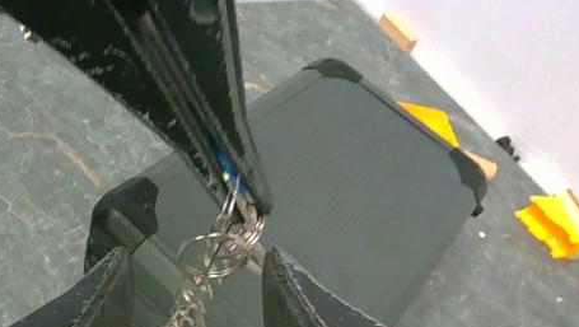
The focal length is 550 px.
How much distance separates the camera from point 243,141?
0.161 m

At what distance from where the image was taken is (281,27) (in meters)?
0.823

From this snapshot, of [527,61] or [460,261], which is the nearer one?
[460,261]

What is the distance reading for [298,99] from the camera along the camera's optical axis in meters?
0.516

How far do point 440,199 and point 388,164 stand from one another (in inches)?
2.10

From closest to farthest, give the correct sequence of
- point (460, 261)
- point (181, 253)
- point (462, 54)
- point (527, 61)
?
point (181, 253) → point (460, 261) → point (527, 61) → point (462, 54)

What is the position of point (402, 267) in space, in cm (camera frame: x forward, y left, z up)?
(43.0, -8.4, -8.0)

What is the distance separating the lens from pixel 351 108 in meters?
0.539

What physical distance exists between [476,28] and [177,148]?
2.465 feet

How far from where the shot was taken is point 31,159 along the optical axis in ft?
1.635

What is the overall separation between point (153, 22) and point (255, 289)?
0.262 metres

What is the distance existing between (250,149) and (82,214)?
0.360 m

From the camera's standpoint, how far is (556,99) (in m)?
0.753

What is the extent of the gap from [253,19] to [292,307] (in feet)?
2.461

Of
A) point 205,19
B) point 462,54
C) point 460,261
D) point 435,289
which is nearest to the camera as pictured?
point 205,19

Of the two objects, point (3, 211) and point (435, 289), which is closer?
point (3, 211)

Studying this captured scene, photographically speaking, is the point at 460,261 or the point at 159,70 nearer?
the point at 159,70

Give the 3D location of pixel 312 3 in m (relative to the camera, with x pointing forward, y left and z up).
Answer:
(0.903, -0.033, 0.253)

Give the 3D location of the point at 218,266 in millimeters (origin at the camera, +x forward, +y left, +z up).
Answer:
(186, 25, -35)

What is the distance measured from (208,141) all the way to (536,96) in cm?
70.4

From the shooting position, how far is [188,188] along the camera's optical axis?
39.8 centimetres

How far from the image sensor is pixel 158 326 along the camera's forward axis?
38.1 centimetres

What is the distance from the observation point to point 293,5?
2.881ft
